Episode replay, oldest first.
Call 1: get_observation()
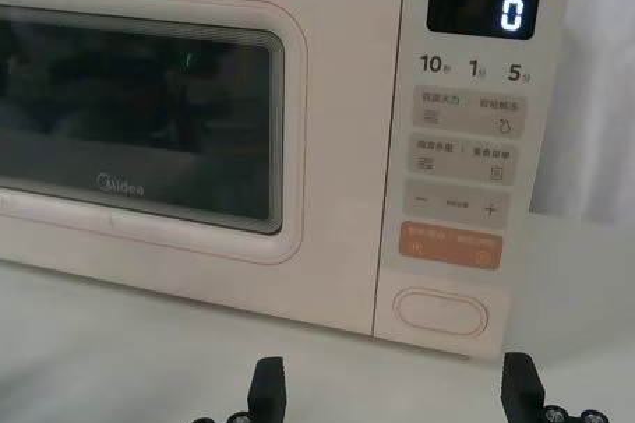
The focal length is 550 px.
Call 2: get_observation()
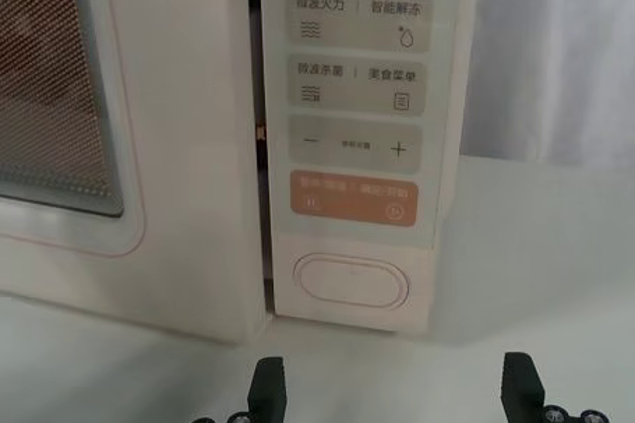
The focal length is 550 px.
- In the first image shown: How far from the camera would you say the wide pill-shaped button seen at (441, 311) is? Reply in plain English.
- Close to 33.7 cm.
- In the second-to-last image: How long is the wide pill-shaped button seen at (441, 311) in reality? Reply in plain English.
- 5.8 cm end to end.
